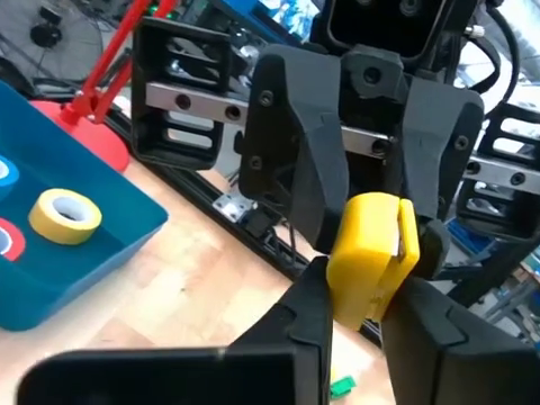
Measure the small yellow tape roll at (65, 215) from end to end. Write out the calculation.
Physical size ≈ 6.1 cm
Edge pixels: (51, 241), (79, 193)
Size in the image = √((79 - 51)² + (241 - 193)²) = 56 px
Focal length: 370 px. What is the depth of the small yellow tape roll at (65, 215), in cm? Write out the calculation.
Distance from the camera = focal length · physical size / size in the image = 370 · 6.1 / 56 = 40.3 cm
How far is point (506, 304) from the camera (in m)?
4.061
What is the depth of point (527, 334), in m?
3.898
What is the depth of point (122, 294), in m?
0.386
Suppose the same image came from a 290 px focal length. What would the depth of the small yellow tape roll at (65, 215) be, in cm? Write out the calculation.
Distance from the camera = focal length · physical size / size in the image = 290 · 6.1 / 56 = 31.6 cm
